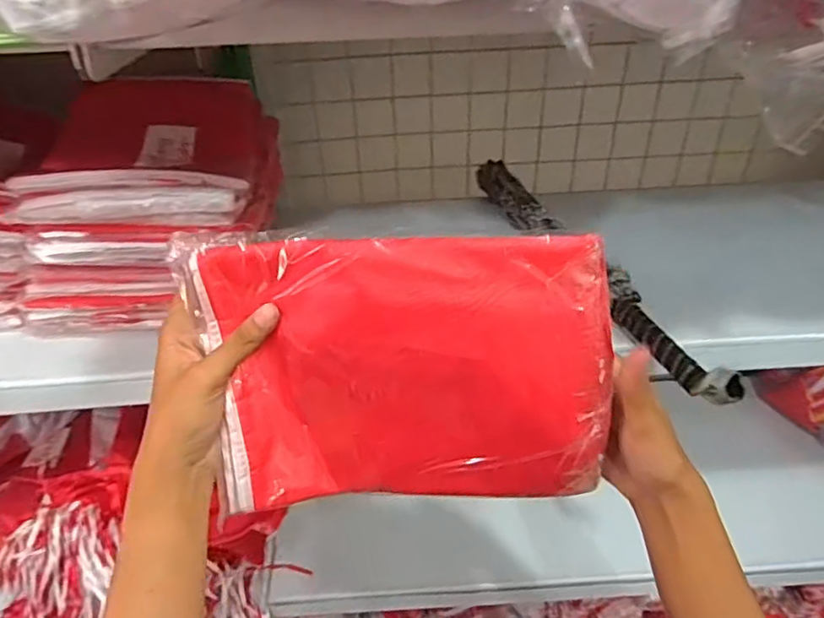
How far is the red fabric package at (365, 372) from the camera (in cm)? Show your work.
Edge pixels: (202, 345), (612, 322)
True span: about 24.8 cm
Span in pixels = sqrt((612 - 202)^2 + (345 - 322)^2) = 411 px
Focal length: about 580 px
Depth = focal length * true span / span in pixels = 580 * 24.8 / 411 = 35.0 cm
